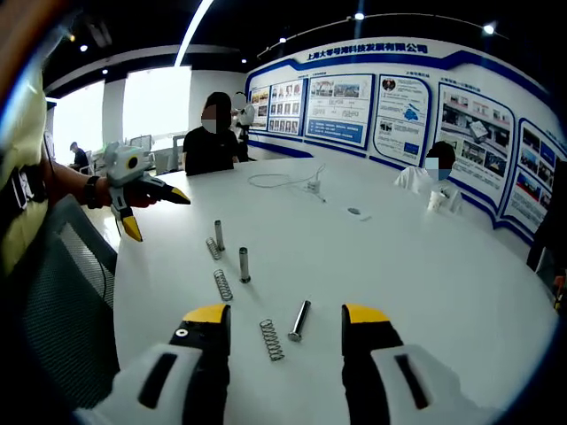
Query: Which is the far one, the surface at column 154, row 184 or the surface at column 178, row 112?
Result: surface at column 178, row 112
Query: how much further is the surface at column 326, row 73 than the surface at column 328, row 206 from the cam
Measure in m. Just the number.
Result: 1.58
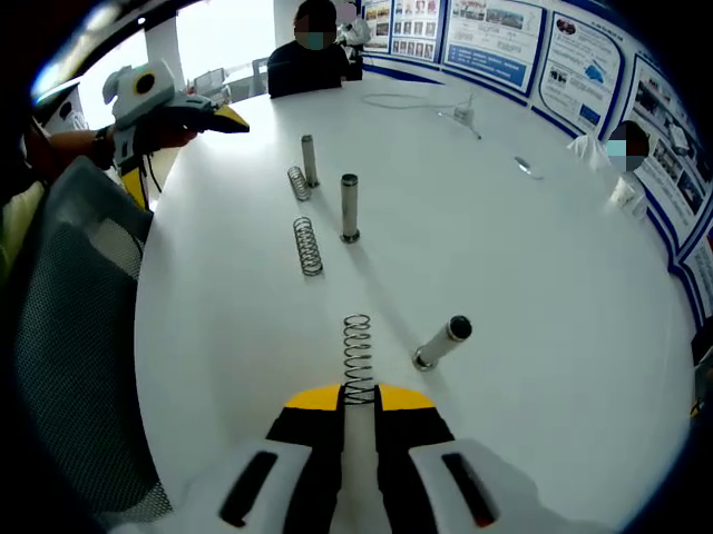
Query: Which is the far one, the surface at column 509, row 286 or the surface at column 339, row 199?
Result: surface at column 339, row 199
Query: how much further is the surface at column 449, row 219 than the surface at column 470, row 395 from the cam
Measure in m. Just the number.
Result: 0.09
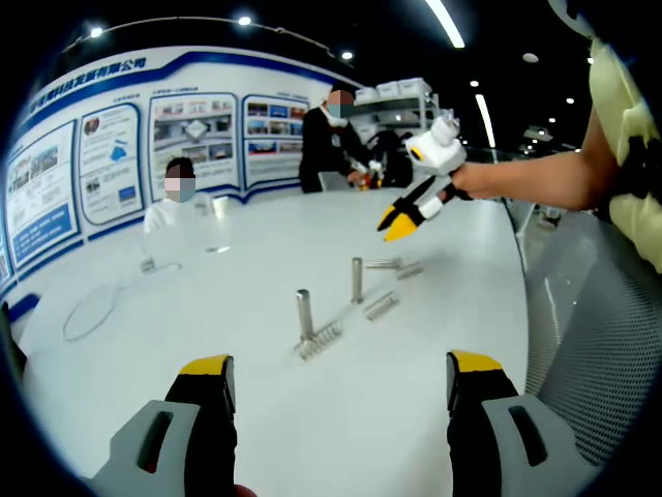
Query: Which is the far one, the surface at column 412, row 122 or the surface at column 214, row 115?
Result: surface at column 412, row 122
Query: how much further is the surface at column 288, row 132 than the surface at column 181, row 119 from the cam
Measure in m. Just the number.
Result: 0.92
